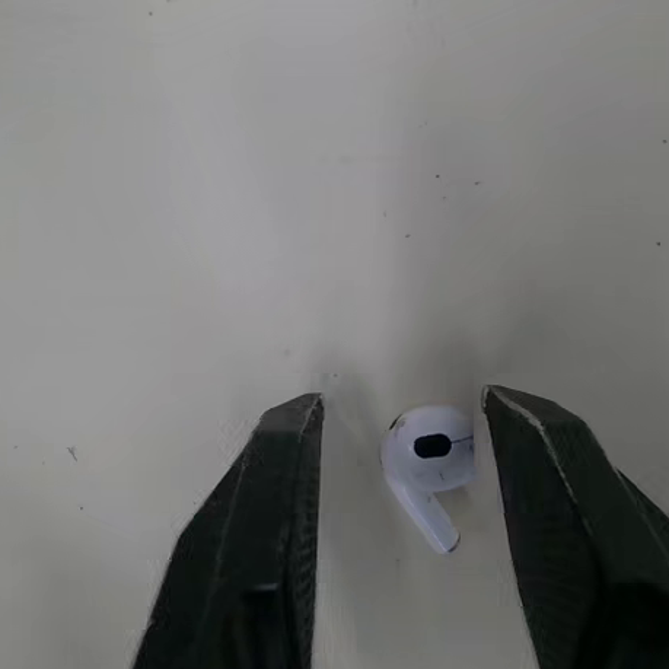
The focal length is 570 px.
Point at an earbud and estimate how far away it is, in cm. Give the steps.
Location: (427, 448)
Endpoints: (386, 479), (471, 479)
Apparent size = 471 − 386 = 85 px
Physical size ≈ 1.6 cm
Distance = focal length × physical size / apparent size = 570 × 1.6 / 85 = 10.7 cm
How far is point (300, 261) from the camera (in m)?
0.105
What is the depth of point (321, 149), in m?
0.100
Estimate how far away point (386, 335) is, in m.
0.107
